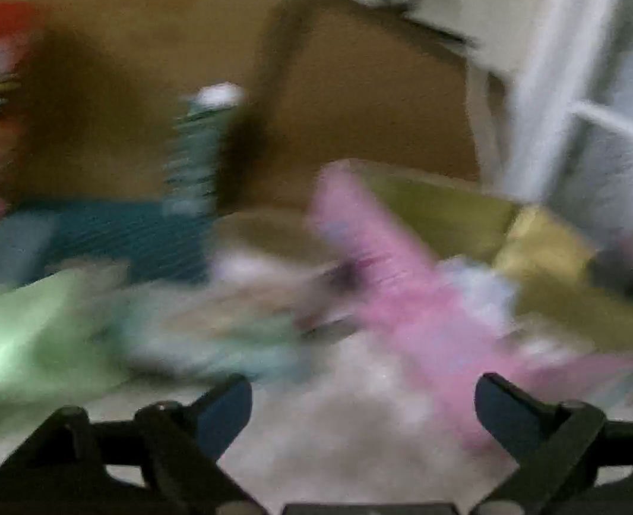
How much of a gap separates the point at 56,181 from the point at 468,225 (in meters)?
0.492

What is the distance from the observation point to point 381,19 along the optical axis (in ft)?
1.527

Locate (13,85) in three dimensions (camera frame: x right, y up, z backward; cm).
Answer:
(-24.9, 14.0, -27.7)

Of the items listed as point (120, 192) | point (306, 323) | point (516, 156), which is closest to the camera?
point (306, 323)

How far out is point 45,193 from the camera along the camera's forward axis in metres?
0.413

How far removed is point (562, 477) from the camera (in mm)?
61

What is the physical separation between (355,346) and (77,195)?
1.154 ft

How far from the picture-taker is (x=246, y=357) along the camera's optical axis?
0.224 m

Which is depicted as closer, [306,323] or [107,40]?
[306,323]

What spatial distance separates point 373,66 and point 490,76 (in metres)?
0.181

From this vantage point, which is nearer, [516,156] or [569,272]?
[569,272]

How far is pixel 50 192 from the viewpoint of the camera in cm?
41.9

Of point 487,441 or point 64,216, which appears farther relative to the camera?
point 64,216

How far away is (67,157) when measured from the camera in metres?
0.415

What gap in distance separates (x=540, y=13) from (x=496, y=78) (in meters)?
0.173

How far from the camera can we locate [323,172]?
0.524 metres

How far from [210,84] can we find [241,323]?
310 mm

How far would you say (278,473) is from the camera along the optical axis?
19.0cm

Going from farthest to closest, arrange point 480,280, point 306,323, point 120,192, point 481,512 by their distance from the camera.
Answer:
point 120,192
point 480,280
point 306,323
point 481,512

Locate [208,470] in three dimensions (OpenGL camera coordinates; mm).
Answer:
(-21, -39, -73)

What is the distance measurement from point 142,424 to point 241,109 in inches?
17.11

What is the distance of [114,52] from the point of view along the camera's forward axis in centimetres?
38.6

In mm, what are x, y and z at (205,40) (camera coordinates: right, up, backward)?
(-122, 228, -417)
